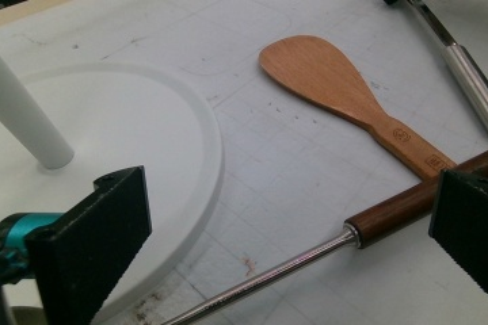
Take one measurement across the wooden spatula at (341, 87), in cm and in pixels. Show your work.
Real size ≈ 17.8 cm
Edge pixels: (274, 43), (451, 161)
Size in pixels = √((451 − 274)² + (161 − 43)²) = 213 px
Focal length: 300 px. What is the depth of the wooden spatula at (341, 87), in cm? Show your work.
Distance = focal length × real size / size in pixels = 300 × 17.8 / 213 = 25.1 cm
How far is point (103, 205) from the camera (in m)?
0.070
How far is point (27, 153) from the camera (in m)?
0.189
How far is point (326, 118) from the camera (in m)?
0.230
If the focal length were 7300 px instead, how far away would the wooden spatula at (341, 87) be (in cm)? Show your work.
Distance = focal length × real size / size in pixels = 7300 × 17.8 / 213 = 610.0 cm
